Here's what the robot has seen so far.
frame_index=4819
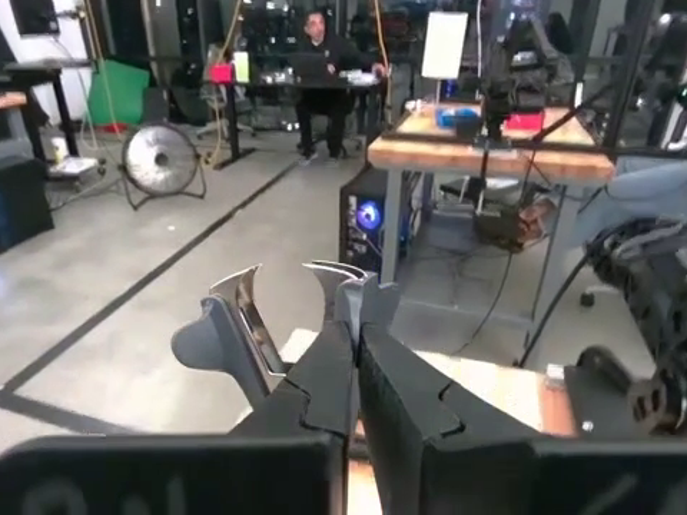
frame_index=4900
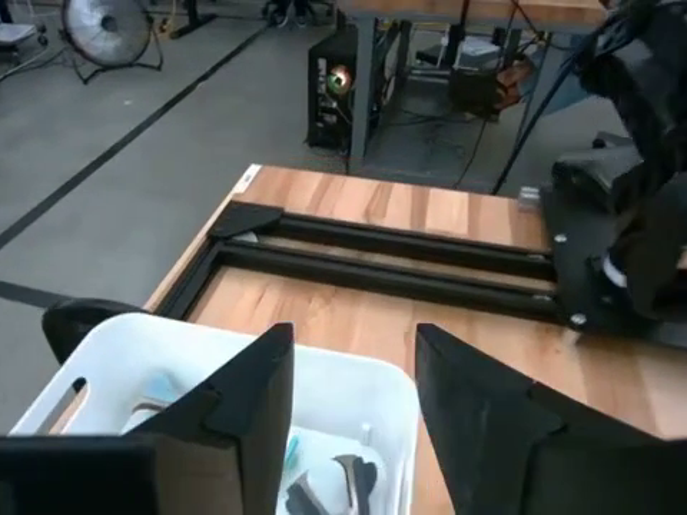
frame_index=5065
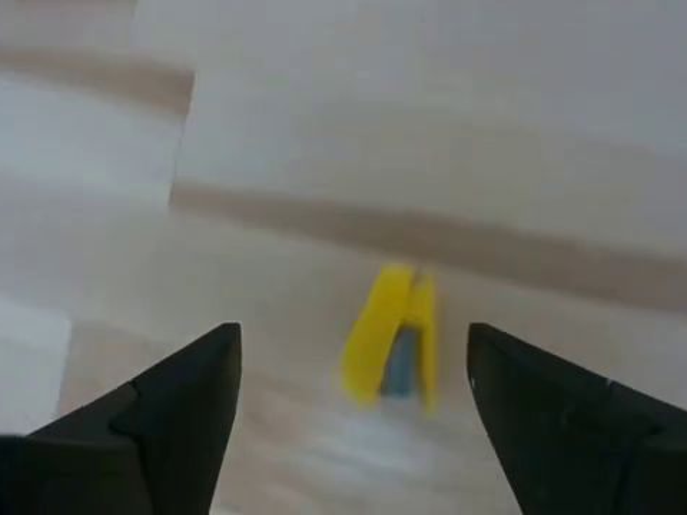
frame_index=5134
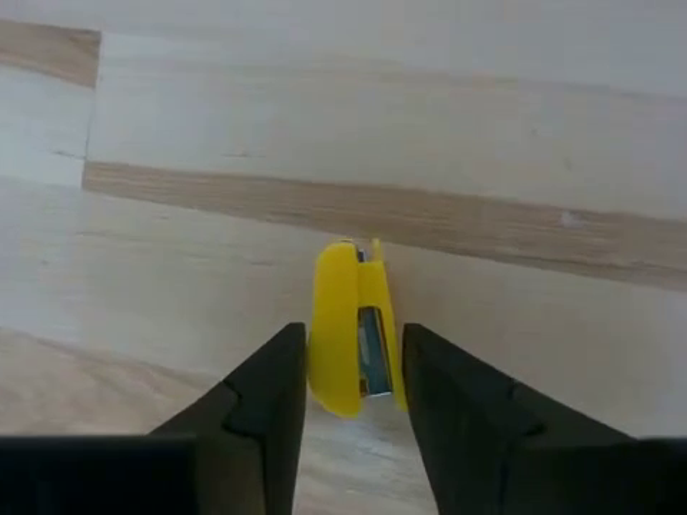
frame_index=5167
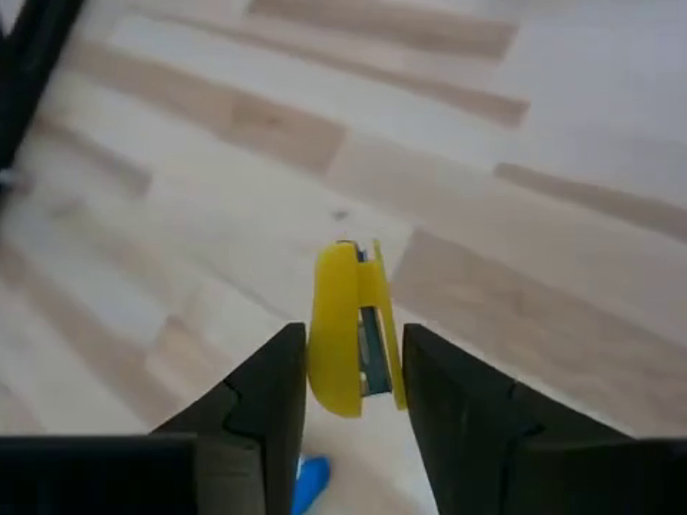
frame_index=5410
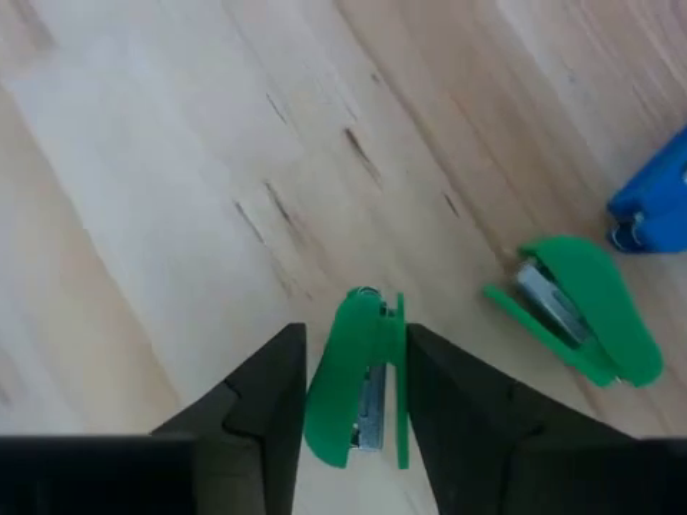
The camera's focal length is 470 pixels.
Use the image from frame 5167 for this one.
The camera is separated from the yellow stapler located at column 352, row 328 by 0.10 m.
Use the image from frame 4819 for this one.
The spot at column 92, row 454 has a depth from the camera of 0.03 m.
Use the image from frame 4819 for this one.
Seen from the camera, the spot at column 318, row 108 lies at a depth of 4.09 m.
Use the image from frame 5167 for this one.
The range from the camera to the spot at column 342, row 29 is 0.33 m.
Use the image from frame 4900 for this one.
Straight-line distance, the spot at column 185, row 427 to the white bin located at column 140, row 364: 0.26 m.
